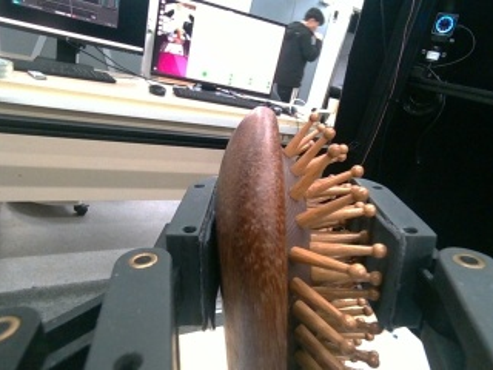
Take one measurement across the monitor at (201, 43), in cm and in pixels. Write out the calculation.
Real size: about 60.4 cm
Edge pixels: (155, 34), (277, 60)
Size in the image = sqrt((277 - 155)^2 + (60 - 34)^2) = 125 px
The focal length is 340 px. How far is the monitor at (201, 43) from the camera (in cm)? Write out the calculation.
Distance from the camera = focal length * real size / size in the image = 340 * 60.4 / 125 = 164.3 cm
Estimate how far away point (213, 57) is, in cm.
158.8
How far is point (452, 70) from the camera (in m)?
1.201
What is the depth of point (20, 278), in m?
1.287
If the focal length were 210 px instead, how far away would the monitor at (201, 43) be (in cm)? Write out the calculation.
Distance from the camera = focal length * real size / size in the image = 210 * 60.4 / 125 = 101.5 cm
